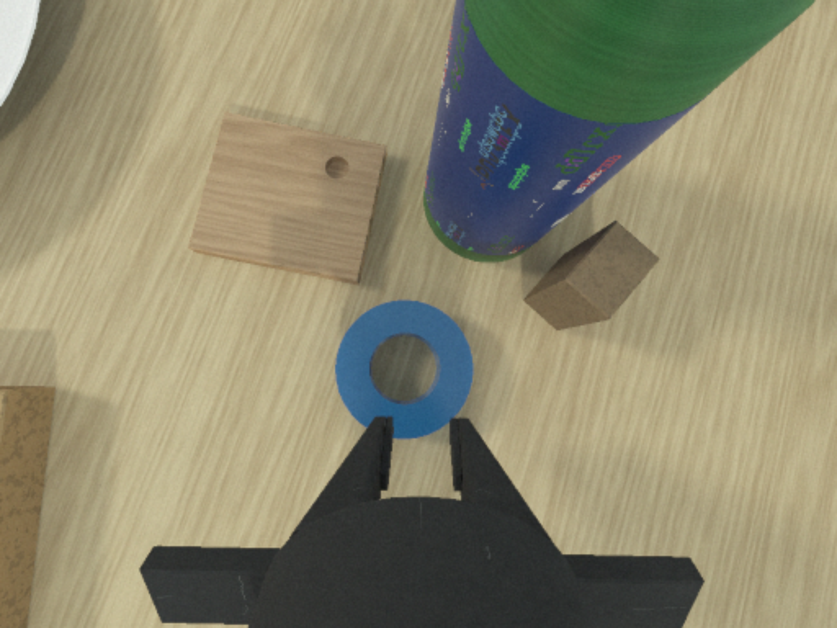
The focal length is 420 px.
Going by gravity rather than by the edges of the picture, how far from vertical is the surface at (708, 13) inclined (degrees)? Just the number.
26

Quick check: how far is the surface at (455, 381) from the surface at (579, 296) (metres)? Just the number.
0.064

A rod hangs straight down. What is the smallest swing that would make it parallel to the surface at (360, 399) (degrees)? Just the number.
90

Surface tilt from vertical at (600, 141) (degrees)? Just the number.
0

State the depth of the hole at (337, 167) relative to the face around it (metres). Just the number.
0.005

